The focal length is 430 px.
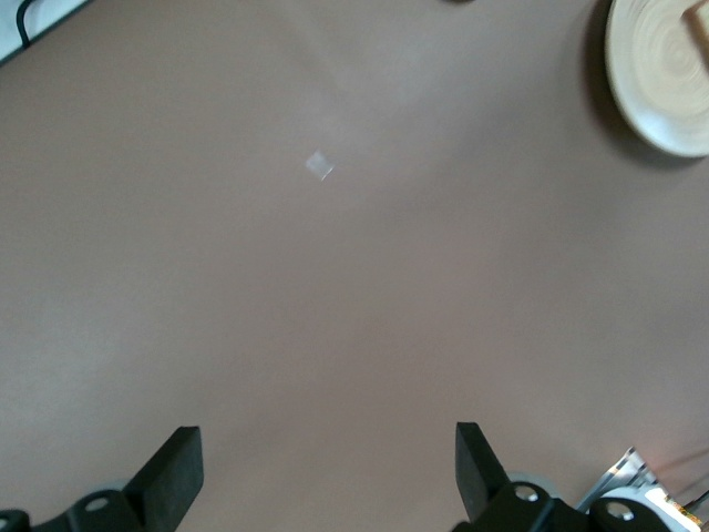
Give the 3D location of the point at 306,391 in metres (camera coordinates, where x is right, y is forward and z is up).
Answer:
(-0.065, 0.540, -0.152)

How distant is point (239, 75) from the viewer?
0.493 metres

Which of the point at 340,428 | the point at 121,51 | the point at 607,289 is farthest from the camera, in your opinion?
the point at 607,289

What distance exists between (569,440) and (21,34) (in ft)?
2.791

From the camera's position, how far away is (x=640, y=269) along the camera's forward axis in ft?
2.104

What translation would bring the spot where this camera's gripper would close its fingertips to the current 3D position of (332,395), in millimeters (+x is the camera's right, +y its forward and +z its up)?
(-22, 384, -97)

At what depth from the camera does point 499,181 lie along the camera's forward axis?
576mm

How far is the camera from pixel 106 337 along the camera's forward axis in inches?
19.04

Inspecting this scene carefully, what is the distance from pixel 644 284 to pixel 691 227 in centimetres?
12.0

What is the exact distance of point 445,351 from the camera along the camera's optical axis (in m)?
0.578

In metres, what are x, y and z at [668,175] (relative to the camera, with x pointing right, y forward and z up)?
(0.466, 0.639, 0.143)

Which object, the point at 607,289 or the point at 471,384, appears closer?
the point at 471,384

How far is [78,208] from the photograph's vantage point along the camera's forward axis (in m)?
0.466

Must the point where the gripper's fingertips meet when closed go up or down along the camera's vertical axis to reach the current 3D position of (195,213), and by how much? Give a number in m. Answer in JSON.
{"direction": "up", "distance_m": 0.129}

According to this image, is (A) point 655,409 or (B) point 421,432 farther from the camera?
(A) point 655,409

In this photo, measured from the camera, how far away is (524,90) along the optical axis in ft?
1.884

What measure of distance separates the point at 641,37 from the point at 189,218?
64.7cm

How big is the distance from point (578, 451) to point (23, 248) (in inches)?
30.57

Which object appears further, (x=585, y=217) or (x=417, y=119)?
(x=585, y=217)

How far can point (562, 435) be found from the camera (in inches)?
24.95

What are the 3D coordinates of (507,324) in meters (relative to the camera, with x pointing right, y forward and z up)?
(0.209, 0.596, -0.074)

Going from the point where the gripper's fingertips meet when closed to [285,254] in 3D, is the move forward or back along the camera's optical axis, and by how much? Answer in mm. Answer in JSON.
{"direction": "forward", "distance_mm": 356}

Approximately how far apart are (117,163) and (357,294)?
312 millimetres

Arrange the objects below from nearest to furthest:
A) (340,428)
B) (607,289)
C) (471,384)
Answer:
1. (340,428)
2. (471,384)
3. (607,289)

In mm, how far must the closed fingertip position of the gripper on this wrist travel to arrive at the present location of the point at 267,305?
371

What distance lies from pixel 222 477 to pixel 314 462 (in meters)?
0.114

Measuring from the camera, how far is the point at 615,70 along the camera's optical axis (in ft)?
1.844
